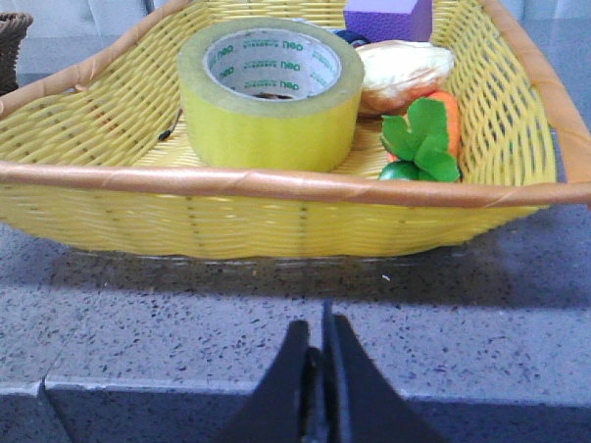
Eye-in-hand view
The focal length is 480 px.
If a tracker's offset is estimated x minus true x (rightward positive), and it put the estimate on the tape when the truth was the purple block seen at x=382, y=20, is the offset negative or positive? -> negative
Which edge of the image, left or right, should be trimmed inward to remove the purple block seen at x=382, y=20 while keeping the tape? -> right
